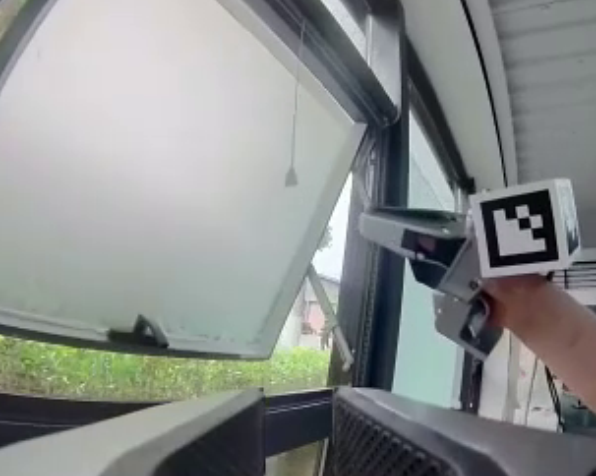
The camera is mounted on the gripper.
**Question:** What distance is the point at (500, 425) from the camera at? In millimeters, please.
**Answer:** Somewhere near 65mm.

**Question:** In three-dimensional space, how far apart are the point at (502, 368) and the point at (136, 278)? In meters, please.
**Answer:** Roughly 3.107m.

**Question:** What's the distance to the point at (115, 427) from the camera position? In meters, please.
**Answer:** The point at (115, 427) sits about 0.067m away.

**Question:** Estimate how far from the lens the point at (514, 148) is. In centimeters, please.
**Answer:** Estimated at 196.8cm.

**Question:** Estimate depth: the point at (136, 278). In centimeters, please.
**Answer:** I'd estimate 55.5cm.

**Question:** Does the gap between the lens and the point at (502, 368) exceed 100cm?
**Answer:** yes

